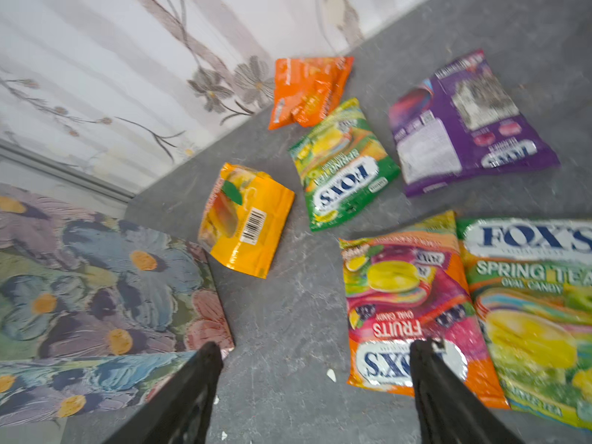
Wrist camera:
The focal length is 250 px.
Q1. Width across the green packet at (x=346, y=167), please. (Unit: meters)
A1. 0.118 meters

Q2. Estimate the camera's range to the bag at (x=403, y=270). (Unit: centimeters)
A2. 25.0 centimeters

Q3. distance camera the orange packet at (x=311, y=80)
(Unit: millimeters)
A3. 419 millimeters

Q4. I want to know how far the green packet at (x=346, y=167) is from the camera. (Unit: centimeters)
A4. 33.2 centimeters

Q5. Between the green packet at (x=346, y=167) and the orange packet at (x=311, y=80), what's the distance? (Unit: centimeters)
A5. 18.0 centimeters

